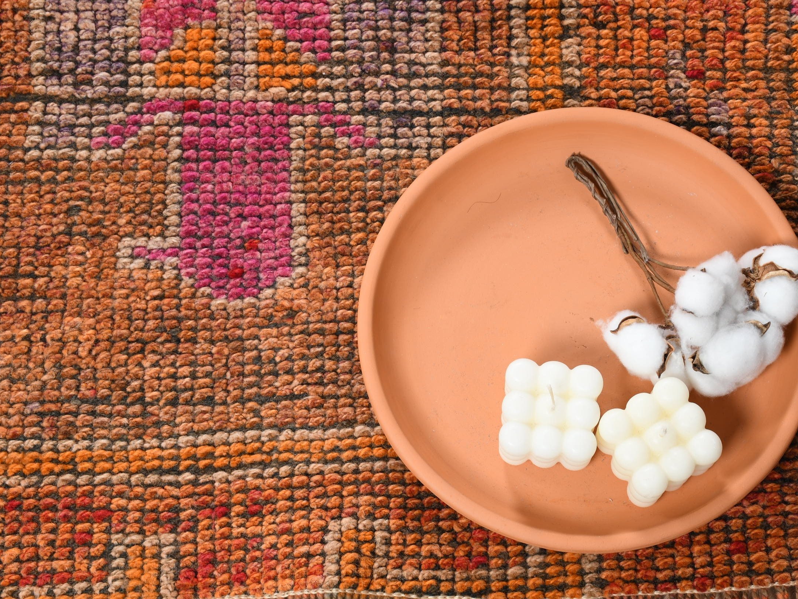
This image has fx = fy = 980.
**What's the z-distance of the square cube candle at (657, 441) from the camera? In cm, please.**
56.3 cm

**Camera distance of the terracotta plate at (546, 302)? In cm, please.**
63.8 cm

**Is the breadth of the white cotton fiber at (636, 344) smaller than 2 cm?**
no

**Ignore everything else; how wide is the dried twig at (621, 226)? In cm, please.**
1.0 cm

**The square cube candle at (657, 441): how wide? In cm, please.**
6.0 cm

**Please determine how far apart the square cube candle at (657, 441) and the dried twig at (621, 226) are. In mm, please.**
144 mm

